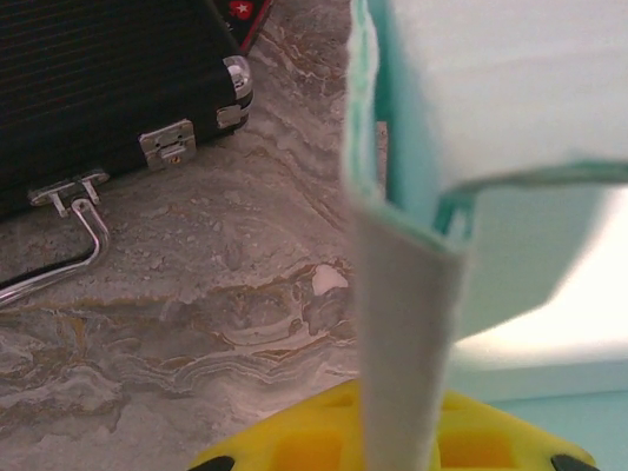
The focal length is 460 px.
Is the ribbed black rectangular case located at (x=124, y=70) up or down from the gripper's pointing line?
up

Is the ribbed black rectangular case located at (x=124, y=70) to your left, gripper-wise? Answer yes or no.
yes

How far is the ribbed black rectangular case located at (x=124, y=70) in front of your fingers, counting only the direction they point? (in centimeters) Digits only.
15.4

